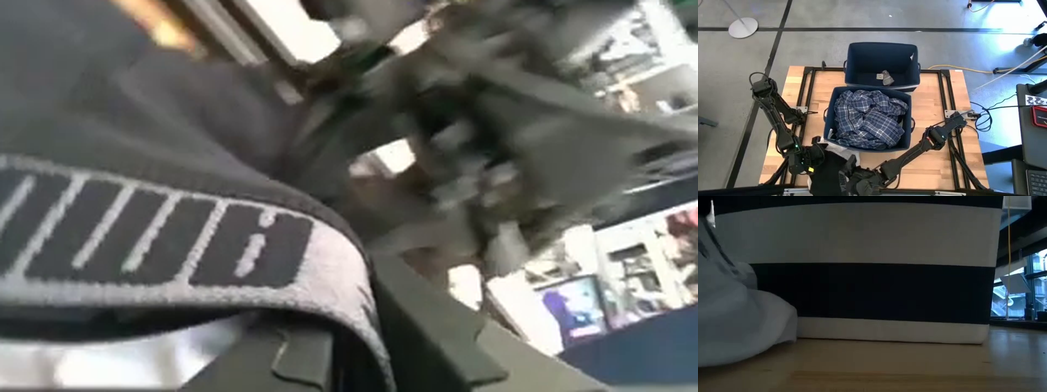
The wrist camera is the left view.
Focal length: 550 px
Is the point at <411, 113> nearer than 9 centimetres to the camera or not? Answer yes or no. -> No.
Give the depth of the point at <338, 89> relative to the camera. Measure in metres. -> Estimated at 0.222 metres.
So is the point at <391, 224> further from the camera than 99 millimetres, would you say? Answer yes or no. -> Yes.
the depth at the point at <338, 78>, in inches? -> Looks like 8.7 inches.
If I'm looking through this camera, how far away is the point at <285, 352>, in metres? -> 0.065 metres, roughly.
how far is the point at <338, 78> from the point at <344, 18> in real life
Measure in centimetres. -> Best guess: 2.5 centimetres.
